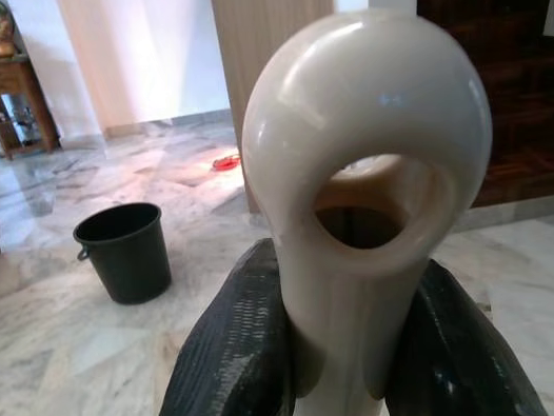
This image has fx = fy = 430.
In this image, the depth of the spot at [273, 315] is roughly 2.5 inches.
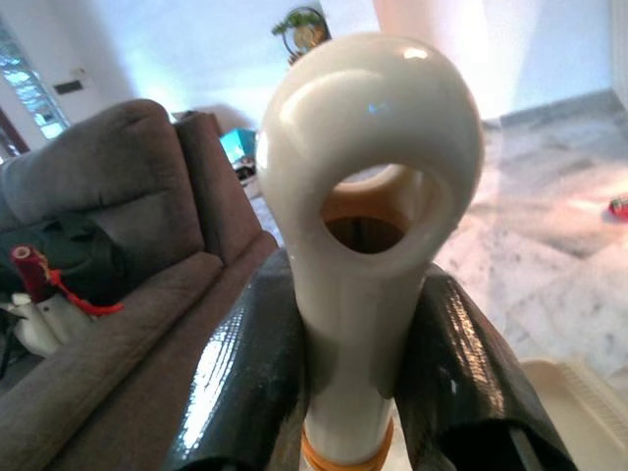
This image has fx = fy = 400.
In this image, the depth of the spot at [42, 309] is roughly 34.3 inches.
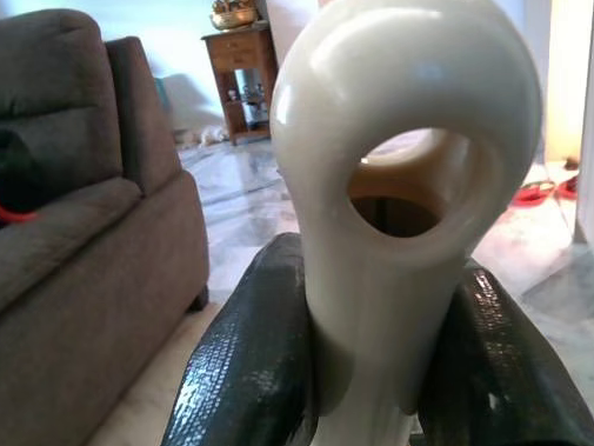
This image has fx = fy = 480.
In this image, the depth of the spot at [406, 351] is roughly 2.7 inches.
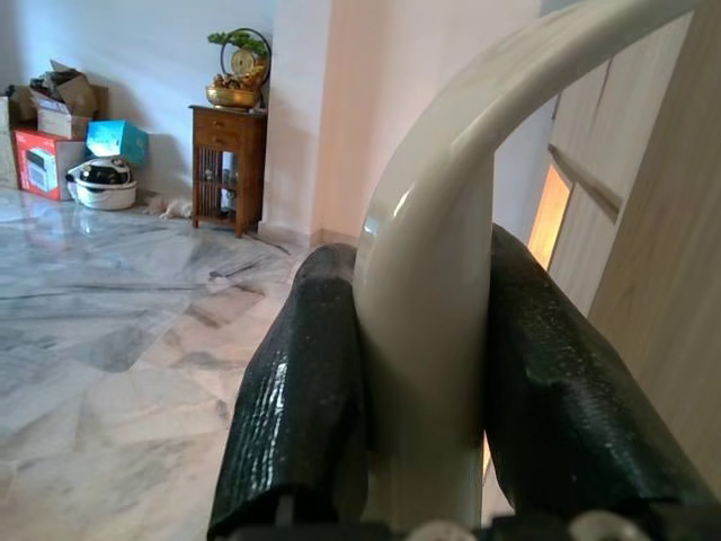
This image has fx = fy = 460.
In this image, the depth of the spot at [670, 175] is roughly 15.4 inches.
